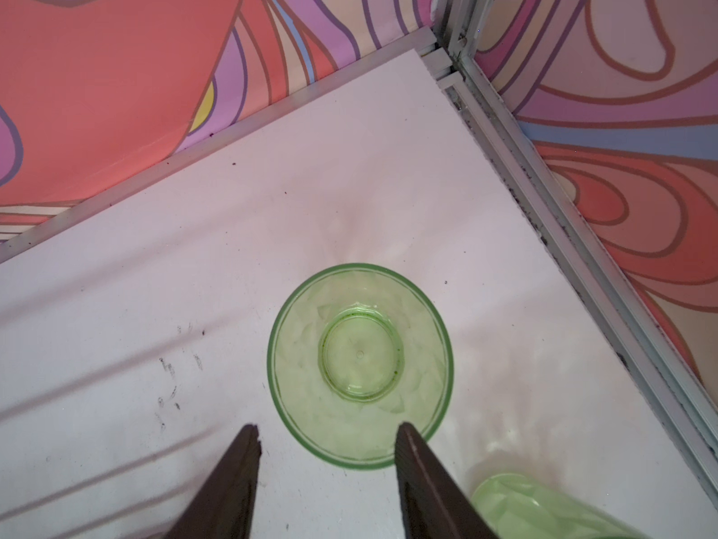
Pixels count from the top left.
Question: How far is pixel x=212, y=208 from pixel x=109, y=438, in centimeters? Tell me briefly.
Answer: I'd say 19 cm.

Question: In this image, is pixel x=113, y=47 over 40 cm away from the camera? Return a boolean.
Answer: false

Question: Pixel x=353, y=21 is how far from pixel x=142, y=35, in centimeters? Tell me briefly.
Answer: Best guess: 17 cm.

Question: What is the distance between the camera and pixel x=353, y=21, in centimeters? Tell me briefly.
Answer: Depth: 27 cm.

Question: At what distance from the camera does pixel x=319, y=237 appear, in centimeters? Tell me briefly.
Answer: Roughly 25 cm.

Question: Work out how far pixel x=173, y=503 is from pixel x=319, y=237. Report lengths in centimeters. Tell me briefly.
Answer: About 21 cm apart.

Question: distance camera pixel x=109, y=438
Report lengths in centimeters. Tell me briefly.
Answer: About 21 cm.

